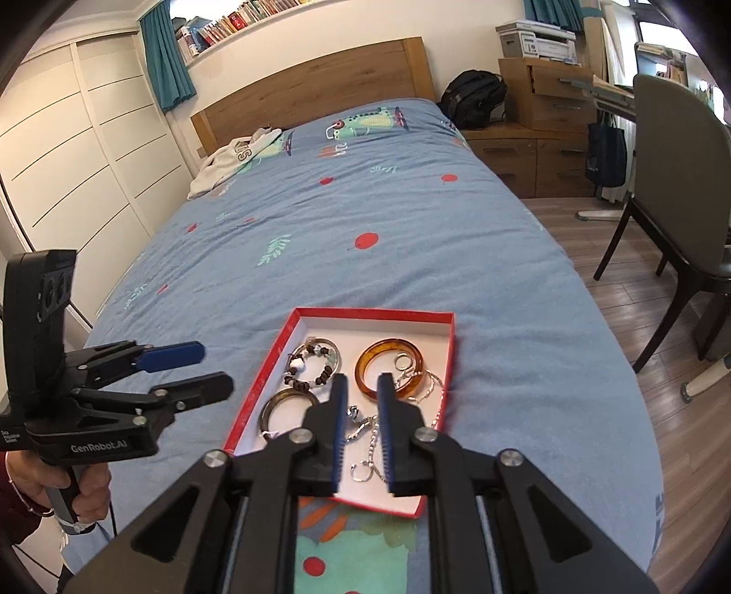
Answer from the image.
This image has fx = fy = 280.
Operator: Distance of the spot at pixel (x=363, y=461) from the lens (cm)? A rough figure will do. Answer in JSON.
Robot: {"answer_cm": 24}
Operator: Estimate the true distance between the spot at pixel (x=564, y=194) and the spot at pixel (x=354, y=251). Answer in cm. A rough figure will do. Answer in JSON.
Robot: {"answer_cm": 159}
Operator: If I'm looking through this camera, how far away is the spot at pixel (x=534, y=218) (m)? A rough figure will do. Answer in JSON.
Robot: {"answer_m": 0.46}
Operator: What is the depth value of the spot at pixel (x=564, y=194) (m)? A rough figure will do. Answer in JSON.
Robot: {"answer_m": 1.27}
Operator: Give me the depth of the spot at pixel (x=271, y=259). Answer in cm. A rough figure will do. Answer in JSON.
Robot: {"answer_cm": 53}
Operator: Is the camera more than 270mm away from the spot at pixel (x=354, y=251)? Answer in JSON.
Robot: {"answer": true}
